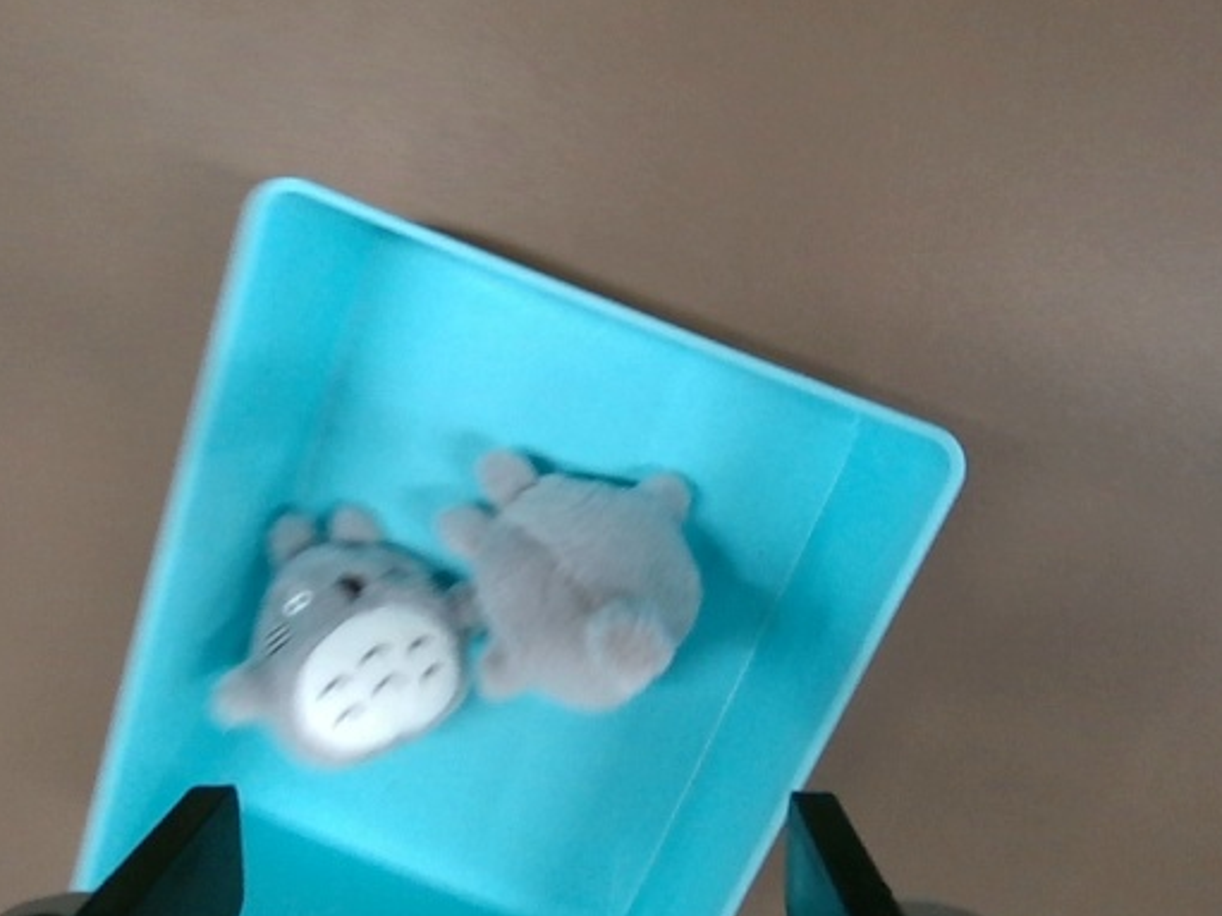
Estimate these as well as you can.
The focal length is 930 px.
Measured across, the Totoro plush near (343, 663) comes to 9 cm.
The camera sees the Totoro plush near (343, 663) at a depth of 37 cm.
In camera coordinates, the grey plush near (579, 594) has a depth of 35 cm.
